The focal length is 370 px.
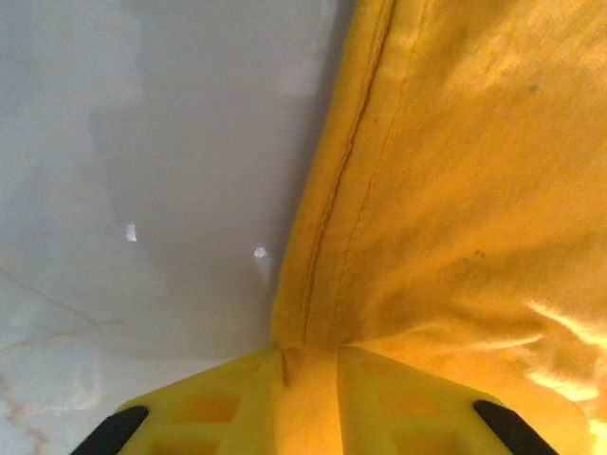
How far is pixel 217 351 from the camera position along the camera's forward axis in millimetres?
92

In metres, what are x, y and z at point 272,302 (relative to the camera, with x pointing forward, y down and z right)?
(0.087, 0.018, -0.007)

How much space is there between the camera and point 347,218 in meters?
0.08

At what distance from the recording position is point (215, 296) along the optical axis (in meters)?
0.08

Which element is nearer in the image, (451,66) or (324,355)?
(451,66)

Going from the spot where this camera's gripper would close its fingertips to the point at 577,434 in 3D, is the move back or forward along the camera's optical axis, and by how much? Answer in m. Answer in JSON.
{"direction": "forward", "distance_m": 0.043}

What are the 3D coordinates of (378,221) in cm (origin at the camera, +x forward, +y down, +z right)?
(7.8, -0.1, 1.6)

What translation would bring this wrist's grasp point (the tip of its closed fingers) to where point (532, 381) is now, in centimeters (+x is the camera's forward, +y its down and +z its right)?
(1.9, 1.2, 6.8)

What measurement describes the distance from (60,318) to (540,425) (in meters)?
0.15

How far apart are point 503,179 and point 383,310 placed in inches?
1.53

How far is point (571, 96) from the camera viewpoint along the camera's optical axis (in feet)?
0.24

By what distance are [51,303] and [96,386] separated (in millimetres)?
28

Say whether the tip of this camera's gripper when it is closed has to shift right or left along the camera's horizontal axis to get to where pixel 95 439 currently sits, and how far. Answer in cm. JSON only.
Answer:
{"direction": "left", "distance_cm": 3.3}

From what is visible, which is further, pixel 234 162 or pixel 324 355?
pixel 324 355

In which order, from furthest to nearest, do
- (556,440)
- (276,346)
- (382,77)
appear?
(556,440)
(276,346)
(382,77)

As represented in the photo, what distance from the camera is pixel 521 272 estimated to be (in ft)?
0.30

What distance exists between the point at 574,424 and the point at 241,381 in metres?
0.13

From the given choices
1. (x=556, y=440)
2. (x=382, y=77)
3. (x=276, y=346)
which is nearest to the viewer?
(x=382, y=77)

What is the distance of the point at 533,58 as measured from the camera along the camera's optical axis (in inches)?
2.64

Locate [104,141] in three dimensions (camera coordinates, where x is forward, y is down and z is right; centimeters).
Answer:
(6.2, -1.4, -3.3)

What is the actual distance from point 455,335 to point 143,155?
0.08 m

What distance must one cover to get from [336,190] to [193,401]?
1.88 inches

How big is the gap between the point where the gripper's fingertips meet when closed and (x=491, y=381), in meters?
0.06

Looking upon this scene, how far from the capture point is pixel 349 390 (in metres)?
0.07

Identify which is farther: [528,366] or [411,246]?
[528,366]

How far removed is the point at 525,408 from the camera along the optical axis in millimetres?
121

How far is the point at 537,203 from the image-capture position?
84mm
